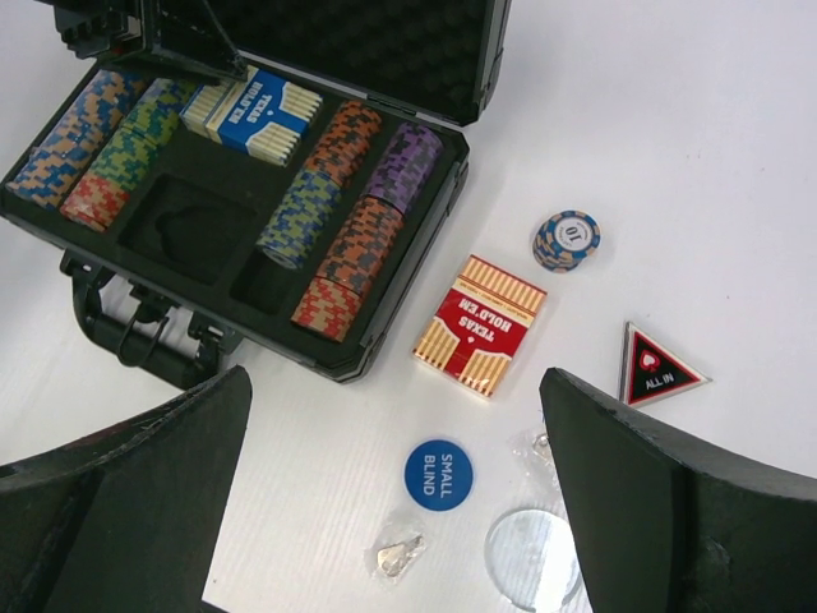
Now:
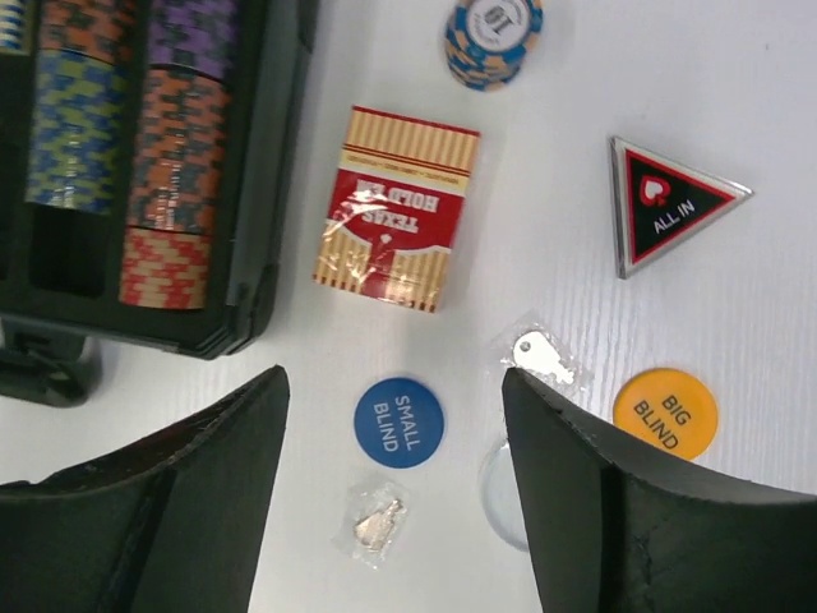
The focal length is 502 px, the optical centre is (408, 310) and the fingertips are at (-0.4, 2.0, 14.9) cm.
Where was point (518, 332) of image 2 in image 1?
[542, 431]
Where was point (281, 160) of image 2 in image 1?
[413, 271]
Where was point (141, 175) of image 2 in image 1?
[339, 250]
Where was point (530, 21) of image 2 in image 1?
[592, 240]
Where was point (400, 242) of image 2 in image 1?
[479, 344]
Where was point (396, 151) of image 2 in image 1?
[492, 288]
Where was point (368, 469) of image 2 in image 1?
[406, 505]
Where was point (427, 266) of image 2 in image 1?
[493, 364]
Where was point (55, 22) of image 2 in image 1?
[323, 158]
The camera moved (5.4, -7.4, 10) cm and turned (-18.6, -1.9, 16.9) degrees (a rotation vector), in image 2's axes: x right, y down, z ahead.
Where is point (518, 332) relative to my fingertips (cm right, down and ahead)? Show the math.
In image 1: (542, 431)
Lens distortion: small
With the camera's turn undone = (542, 431) rotated by (18.6, 1.9, -16.9) degrees = (564, 222)
Parallax in y = 222 - 332 = -110 px
Pixels from centre = 222 - 310 = -88 px
Depth = (focal length * move down - pixels from centre * move ahead) / parallax = (502 * (-7.4) - (-88) * 10) / (-110) = (-3714.8 - (-880)) / (-110) = -2834.8 / (-110) = 25.8 cm
Right of the camera = (x - centre x) * depth / focal length = (518 - 408) * 25.8 / 502 = 5.7 cm
Down from the camera = (y - centre y) * depth / focal length = (332 - 310) * 25.8 / 502 = 1.1 cm
From the fingertips = (right, down, depth) - fingertips = (5.7, 1.1, 25.8) - (-0.4, 2.0, 14.9) = (6.1, -0.9, 10.9) cm
Would closing now pinch that exact spot? no
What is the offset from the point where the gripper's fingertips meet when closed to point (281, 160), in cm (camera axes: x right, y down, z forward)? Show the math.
In image 1: (413, 271)
Lens distortion: small
With the camera's turn undone = (413, 271) rotated by (18.6, 1.9, -16.9) degrees = (393, 97)
Parallax in x = 393 - 281 = 112 px
Pixels from centre = 393 - 408 = -15 px
Depth = (focal length * move right - pixels from centre * move ahead) / parallax = (502 * 5.4 - (-15) * 10) / 112 = (2710.8 - (-150)) / 112 = 2860.8 / 112 = 25.5 cm
Right of the camera = (x - centre x) * depth / focal length = (281 - 408) * 25.5 / 502 = -6.5 cm
Down from the camera = (y - centre y) * depth / focal length = (160 - 310) * 25.5 / 502 = -7.6 cm
From the fingertips = (right, down, depth) - fingertips = (-6.5, -7.6, 25.5) - (-0.4, 2.0, 14.9) = (-6.1, -9.6, 10.6) cm
Would closing now pinch that exact spot? no
